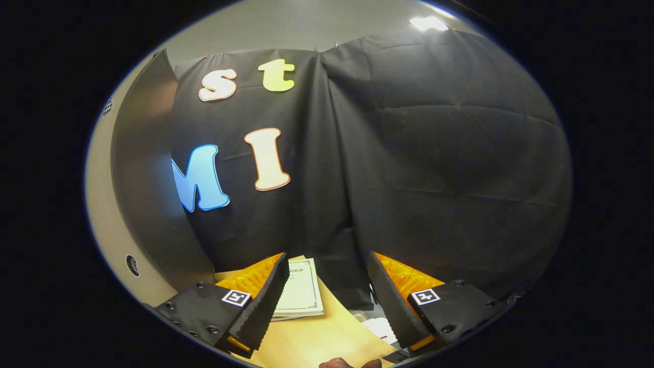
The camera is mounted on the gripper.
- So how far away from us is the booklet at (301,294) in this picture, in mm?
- 397 millimeters.
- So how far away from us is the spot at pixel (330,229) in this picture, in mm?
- 840 millimeters.
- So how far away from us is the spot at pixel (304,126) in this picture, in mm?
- 774 millimeters.
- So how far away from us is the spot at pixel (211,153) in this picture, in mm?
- 563 millimeters.
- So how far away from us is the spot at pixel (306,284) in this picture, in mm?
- 436 millimeters.
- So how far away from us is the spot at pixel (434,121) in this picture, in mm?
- 437 millimeters.
